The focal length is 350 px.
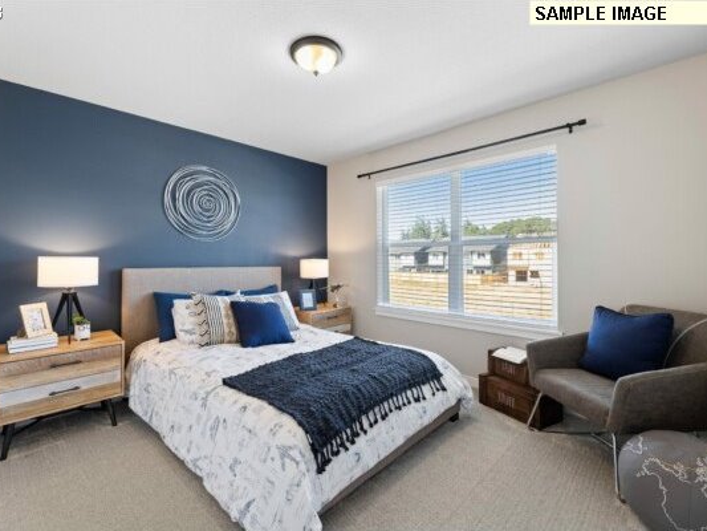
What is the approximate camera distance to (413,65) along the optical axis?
2327 mm

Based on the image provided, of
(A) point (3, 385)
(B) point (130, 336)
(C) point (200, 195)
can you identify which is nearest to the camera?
(A) point (3, 385)

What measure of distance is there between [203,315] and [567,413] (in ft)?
9.63

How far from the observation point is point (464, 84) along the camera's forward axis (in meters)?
2.59

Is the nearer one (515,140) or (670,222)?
(670,222)

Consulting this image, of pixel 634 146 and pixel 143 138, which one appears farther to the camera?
pixel 143 138

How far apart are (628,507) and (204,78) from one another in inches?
138

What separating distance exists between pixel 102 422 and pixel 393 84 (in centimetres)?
330

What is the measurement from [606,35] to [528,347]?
6.36 ft

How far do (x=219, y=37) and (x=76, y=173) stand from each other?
5.59 ft

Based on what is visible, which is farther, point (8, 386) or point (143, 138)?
point (143, 138)

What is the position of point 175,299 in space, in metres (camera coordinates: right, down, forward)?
(-1.51, 0.29, 2.91)

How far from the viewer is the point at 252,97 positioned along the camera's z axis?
2.72 meters

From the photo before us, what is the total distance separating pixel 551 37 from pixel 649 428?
2183 millimetres

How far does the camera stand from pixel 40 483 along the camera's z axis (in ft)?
6.08

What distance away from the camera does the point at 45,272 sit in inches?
87.9

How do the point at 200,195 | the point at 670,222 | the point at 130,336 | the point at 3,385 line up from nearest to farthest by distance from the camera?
the point at 3,385 < the point at 670,222 < the point at 130,336 < the point at 200,195

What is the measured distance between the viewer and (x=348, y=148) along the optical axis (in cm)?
397

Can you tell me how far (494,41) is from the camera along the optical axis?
2.08 metres

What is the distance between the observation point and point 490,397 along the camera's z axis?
9.36 feet

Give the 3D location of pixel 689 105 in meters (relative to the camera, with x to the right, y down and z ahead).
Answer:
(2.12, -1.01, 2.31)

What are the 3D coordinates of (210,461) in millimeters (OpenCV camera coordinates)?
(-739, 1007, 1773)

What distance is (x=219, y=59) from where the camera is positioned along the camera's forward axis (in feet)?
7.18
